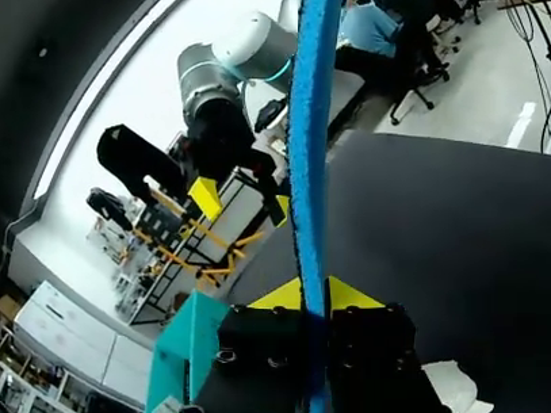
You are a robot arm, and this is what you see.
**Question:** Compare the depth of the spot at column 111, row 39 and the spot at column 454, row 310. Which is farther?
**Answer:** the spot at column 111, row 39

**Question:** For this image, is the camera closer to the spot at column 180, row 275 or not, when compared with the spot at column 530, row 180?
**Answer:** no

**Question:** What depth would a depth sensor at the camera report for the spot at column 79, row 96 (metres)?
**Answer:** 2.33 m

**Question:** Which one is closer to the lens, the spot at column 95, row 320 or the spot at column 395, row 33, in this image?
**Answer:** the spot at column 395, row 33

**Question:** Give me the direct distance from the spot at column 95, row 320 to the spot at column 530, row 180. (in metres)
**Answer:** 3.69 m

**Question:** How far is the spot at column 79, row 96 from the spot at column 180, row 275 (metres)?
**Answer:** 2.43 m

